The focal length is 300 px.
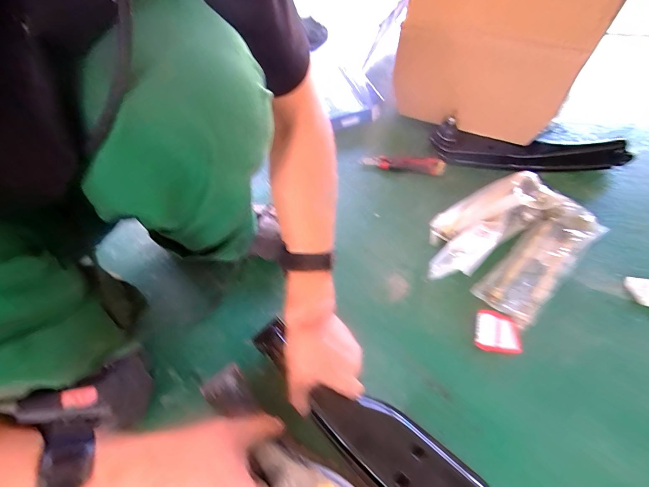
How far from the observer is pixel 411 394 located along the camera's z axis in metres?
0.41

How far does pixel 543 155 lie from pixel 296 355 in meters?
0.62

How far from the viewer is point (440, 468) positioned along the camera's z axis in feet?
1.09

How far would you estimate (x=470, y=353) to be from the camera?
430 millimetres

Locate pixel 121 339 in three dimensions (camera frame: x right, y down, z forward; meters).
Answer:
(-0.246, 0.116, 0.359)

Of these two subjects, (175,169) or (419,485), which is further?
(419,485)

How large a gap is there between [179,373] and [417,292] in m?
0.39

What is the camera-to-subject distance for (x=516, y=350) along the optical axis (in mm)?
418

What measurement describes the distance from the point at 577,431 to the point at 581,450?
0.02 meters

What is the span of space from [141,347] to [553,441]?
0.58 meters

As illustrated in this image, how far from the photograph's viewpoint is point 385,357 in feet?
1.43

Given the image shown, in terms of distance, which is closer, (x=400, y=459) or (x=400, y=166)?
(x=400, y=459)

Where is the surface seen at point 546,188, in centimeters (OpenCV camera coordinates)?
(39.1, -9.7, 52.3)

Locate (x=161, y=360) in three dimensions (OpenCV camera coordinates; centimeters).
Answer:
(-24.8, 17.8, 45.2)

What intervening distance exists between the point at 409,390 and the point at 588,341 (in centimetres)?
27.2

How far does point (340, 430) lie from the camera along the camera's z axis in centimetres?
36.1

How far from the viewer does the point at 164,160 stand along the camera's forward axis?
187mm

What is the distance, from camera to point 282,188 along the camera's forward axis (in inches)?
12.54

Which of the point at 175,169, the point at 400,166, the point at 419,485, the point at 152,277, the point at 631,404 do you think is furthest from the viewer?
the point at 400,166

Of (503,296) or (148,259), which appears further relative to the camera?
(148,259)

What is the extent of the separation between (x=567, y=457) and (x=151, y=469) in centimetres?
46.8

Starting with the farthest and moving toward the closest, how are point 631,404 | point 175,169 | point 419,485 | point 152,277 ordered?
1. point 152,277
2. point 631,404
3. point 419,485
4. point 175,169

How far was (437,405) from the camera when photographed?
0.40 m
